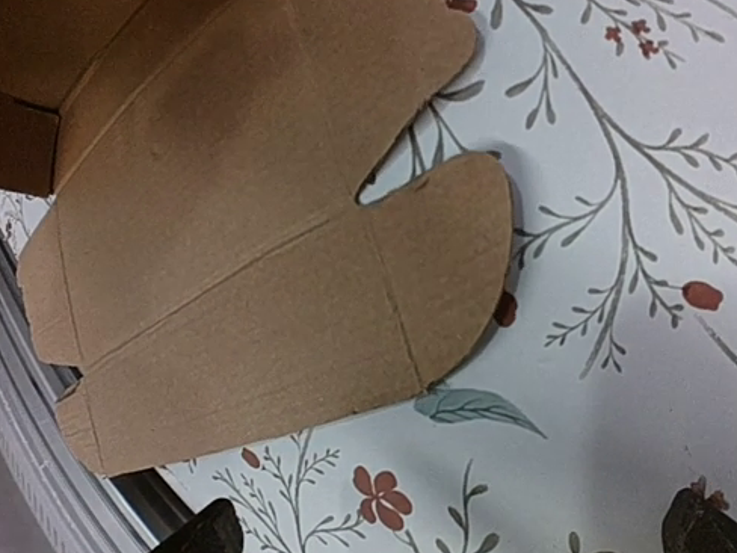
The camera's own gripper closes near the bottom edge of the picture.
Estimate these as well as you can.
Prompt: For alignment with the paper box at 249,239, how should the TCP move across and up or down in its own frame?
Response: 5.8 cm left and 3.3 cm up

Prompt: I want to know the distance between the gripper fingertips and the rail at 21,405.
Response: around 31.6 cm

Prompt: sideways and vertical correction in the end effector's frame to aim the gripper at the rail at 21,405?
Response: 27.4 cm left and 9.9 cm down

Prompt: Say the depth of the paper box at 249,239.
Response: around 14.4 cm

